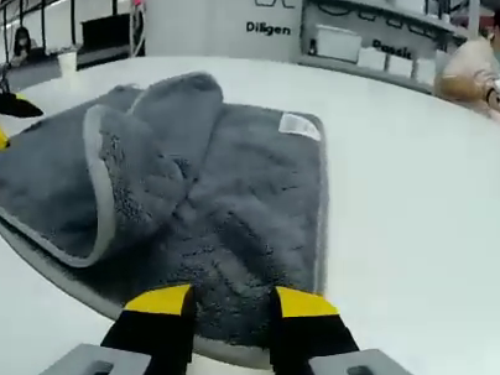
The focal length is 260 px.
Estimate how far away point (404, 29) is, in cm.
185.5
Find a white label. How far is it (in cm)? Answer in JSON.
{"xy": [300, 124], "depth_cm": 30.3}
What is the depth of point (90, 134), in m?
0.097
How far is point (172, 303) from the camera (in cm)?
8.6
